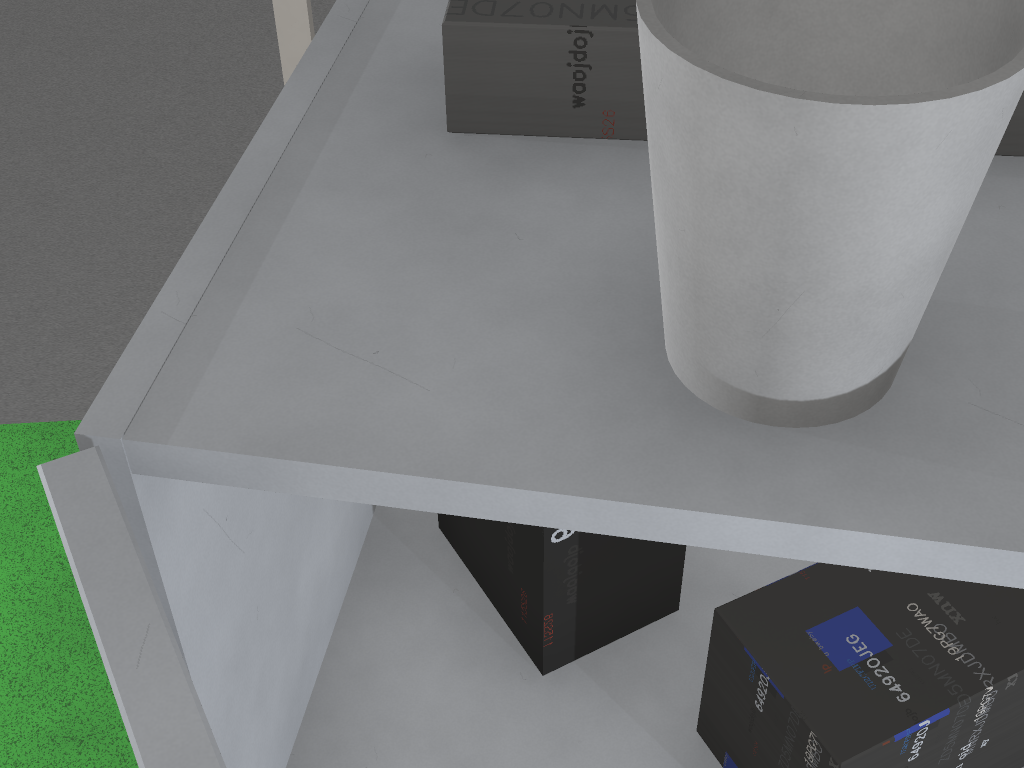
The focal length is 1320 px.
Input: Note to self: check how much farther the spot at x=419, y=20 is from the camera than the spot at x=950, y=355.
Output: 12.9 centimeters
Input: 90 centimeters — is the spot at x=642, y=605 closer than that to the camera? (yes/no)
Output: yes
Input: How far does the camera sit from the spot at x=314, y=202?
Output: 36.7 centimeters
